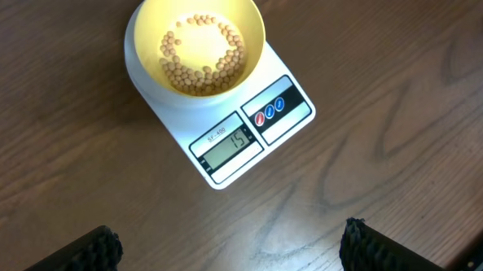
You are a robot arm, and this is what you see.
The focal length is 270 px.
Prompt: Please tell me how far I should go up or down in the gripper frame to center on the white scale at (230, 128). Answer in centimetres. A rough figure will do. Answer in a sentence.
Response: In the end effector's frame, the vertical correction needed to align with the white scale at (230, 128) is 4 cm down.

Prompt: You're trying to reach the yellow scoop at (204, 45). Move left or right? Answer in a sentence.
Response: To bring the tool in line with the yellow scoop at (204, 45), nudge it left.

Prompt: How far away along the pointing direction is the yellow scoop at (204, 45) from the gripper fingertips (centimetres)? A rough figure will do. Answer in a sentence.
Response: The along-axis distance from the fingertips to the yellow scoop at (204, 45) works out to 23 cm.

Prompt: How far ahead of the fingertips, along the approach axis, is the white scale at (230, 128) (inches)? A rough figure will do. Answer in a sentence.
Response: The remaining forward travel before the fingers are even with the white scale at (230, 128) is 8 in.

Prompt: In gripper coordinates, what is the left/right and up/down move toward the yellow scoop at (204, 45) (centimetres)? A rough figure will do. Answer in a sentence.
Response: In the end effector's frame, pointing the fingers straight at the yellow scoop at (204, 45) calls for a shift of 3 cm left and 4 cm up.

